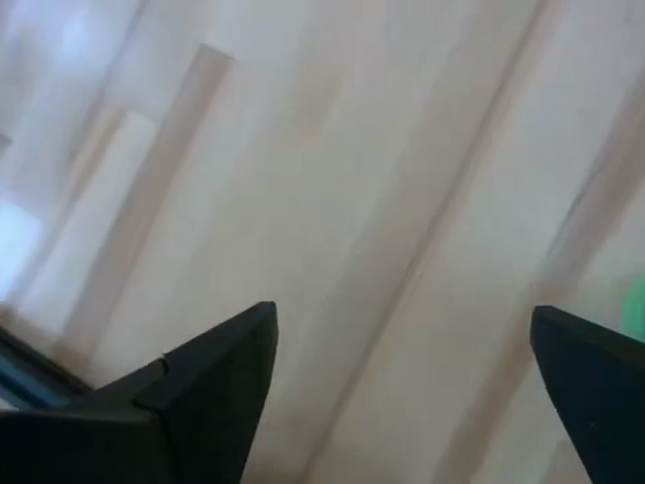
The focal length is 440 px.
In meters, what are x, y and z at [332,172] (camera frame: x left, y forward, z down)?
(-0.006, 0.230, -0.036)

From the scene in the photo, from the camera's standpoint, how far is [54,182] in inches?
10.89

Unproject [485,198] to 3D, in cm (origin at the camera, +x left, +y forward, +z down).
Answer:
(-8.1, 20.8, -2.2)

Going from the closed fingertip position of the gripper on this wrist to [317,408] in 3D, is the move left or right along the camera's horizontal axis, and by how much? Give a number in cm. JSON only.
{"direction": "left", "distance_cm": 2.3}

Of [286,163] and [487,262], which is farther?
[286,163]

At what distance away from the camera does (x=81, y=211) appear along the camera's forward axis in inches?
10.63

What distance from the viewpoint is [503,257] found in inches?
8.01

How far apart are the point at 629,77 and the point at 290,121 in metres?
0.170

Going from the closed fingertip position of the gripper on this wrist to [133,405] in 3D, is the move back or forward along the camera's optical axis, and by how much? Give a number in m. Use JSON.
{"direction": "back", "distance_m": 0.045}

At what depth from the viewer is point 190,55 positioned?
25.8cm

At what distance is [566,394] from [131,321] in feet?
0.762

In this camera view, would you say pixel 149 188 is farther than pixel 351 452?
Yes

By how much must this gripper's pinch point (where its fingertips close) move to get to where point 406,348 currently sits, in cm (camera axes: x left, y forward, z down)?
(-2.1, 10.6, 3.3)

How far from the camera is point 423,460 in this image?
20.8cm

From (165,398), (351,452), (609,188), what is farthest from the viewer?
(351,452)

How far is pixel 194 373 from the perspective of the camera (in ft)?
0.235

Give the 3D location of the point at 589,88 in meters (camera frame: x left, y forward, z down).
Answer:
(-0.129, 0.198, -0.075)

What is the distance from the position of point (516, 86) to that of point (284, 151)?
0.405ft

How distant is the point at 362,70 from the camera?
229 mm

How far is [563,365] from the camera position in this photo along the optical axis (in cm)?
8.8

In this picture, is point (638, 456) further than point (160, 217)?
No

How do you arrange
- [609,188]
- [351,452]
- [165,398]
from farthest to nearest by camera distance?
[351,452]
[609,188]
[165,398]

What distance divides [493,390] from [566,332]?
0.427 feet

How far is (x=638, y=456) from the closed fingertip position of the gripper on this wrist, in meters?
0.054

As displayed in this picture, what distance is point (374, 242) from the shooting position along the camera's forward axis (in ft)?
0.726

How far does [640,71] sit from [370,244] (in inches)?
6.05

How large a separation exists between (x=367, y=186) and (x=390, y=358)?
88mm
